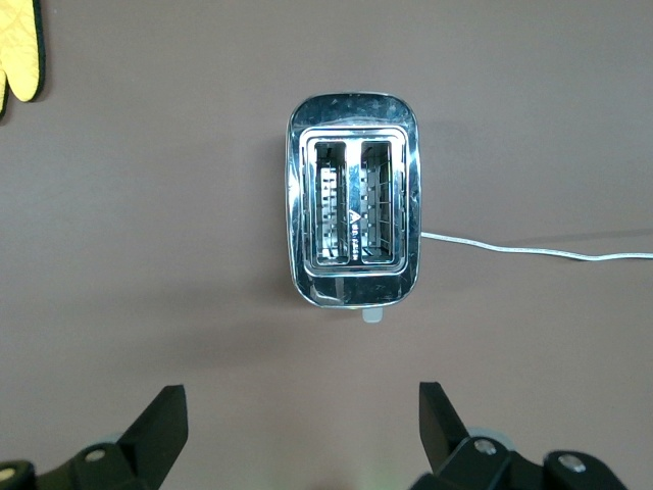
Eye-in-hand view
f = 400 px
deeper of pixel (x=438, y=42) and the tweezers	Not in view.
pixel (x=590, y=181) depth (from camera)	63.6cm.
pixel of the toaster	(x=351, y=212)
